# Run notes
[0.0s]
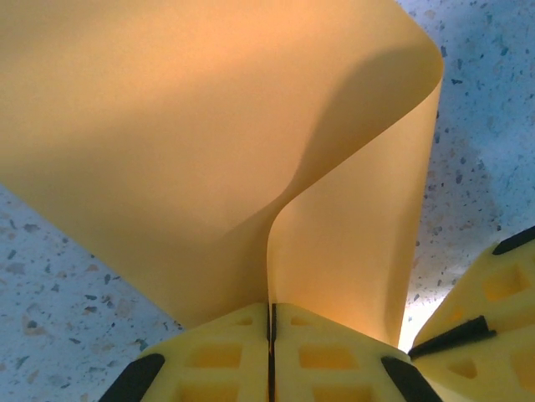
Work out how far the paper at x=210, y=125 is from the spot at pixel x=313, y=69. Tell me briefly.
approx 3.1 cm
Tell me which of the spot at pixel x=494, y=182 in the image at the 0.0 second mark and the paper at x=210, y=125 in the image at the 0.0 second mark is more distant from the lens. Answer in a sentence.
It would be the spot at pixel x=494, y=182 in the image at the 0.0 second mark.
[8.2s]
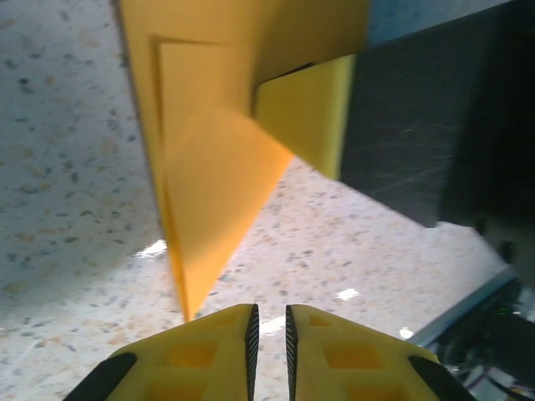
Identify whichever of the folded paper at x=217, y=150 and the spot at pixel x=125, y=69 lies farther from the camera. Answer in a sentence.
I'd go with the folded paper at x=217, y=150.
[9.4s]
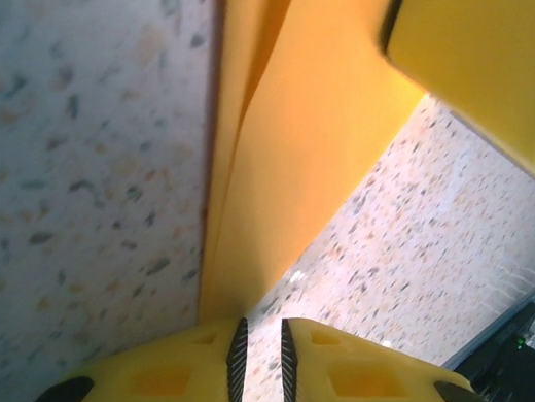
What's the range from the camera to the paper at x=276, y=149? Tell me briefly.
Depth: 7.5 cm.
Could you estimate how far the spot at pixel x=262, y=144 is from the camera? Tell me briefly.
About 7.2 cm from the camera.
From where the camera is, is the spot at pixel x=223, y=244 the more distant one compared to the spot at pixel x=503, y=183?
No
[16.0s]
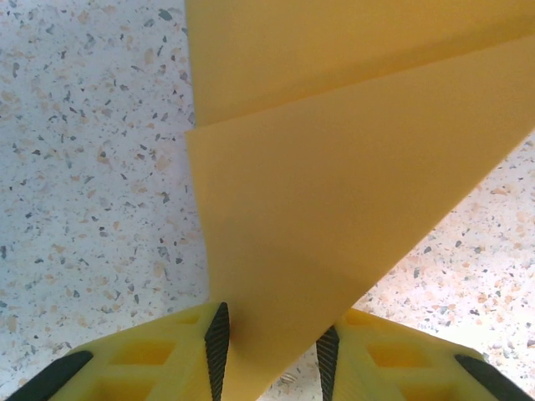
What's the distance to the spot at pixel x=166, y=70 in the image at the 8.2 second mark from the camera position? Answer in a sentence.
That's 9.6 cm.
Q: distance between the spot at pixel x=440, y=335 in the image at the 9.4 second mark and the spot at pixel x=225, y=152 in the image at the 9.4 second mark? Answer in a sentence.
The distance is about 21.2 cm.
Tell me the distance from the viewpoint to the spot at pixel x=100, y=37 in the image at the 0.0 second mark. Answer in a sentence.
The camera is 7.0 cm from the spot at pixel x=100, y=37 in the image at the 0.0 second mark.
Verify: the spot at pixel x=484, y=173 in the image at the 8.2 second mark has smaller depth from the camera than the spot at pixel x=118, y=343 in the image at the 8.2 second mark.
Yes
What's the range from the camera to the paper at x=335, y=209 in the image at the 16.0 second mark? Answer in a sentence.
It's 9.2 cm away.
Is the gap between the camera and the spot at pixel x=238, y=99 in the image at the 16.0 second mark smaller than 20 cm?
Yes
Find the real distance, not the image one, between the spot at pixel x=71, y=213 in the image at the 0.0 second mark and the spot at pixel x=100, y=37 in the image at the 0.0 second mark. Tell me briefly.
Around 4.0 cm, point to point.
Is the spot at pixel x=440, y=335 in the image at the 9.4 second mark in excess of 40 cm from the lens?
No
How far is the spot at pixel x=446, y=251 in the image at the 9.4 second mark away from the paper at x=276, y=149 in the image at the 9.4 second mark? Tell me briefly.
Estimated: 12.5 cm.
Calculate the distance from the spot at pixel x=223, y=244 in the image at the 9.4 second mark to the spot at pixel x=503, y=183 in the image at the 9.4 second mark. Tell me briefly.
Roughly 15.9 cm.
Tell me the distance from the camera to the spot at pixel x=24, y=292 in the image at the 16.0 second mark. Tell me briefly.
About 11.0 cm from the camera.
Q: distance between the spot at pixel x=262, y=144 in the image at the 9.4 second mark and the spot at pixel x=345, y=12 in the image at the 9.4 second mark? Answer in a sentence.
The distance is about 2.8 cm.
